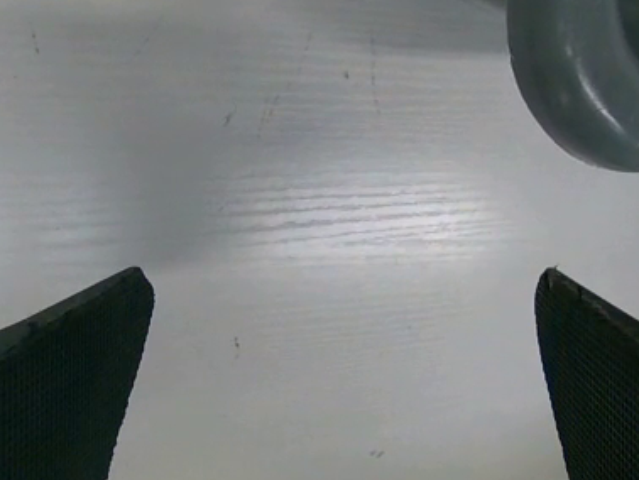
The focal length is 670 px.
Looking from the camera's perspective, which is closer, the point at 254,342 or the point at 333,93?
the point at 333,93

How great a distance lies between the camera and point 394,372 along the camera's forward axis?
1.132ft

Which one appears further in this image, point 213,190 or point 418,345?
point 418,345

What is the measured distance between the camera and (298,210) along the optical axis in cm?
27.8

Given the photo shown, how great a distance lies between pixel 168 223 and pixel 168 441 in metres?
0.107

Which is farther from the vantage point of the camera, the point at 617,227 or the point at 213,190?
the point at 617,227

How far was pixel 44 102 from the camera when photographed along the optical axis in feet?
0.723

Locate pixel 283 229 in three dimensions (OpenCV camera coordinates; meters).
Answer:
(-0.015, -0.005, 0.279)

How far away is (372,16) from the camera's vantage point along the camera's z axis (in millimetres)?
252

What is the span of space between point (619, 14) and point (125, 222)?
0.187 metres

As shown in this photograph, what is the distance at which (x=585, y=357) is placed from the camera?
0.361 ft

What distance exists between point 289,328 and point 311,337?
1.3cm

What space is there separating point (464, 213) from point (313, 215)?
0.262 ft

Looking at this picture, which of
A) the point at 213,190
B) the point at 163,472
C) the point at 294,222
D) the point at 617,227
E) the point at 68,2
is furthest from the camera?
the point at 617,227

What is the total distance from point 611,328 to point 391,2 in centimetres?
18.5

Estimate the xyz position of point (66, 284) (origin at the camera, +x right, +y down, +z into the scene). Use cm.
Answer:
(-9.3, 1.6, 25.2)

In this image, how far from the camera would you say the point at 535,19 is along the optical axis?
113mm

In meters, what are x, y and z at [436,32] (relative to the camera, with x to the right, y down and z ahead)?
(0.048, -0.085, 0.267)

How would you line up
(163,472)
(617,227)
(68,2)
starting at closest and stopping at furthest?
1. (68,2)
2. (163,472)
3. (617,227)

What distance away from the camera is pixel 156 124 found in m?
0.238

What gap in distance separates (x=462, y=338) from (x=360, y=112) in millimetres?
148

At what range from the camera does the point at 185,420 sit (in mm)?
302

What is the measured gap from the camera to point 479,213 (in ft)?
1.053
